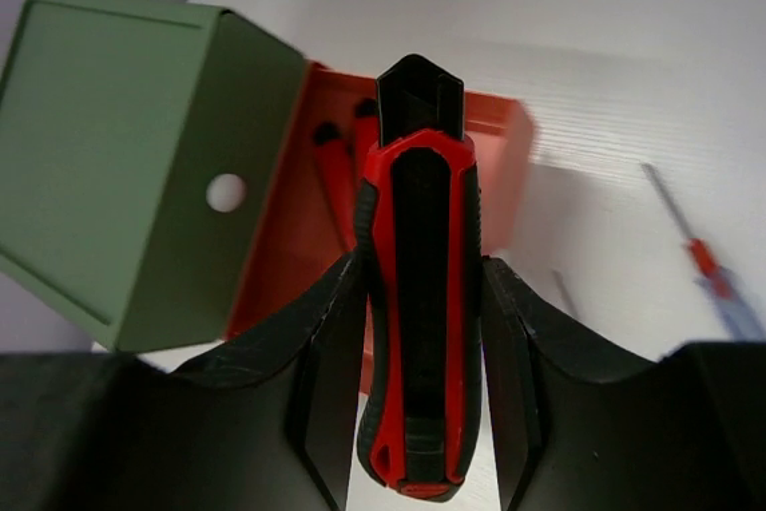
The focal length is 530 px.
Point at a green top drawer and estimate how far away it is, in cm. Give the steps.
Position in the image: (135, 100)
Endpoints: (75, 322), (176, 3)
Apparent size = sqrt((176 - 75)^2 + (322 - 3)^2) = 335 px
True size ≈ 18.4 cm
Depth = focal length * true size / apparent size = 530 * 18.4 / 335 = 29.1 cm
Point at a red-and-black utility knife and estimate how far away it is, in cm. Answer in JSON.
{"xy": [417, 225], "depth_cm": 13.1}
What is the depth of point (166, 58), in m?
0.288
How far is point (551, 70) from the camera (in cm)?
41.2
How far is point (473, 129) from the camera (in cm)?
34.7
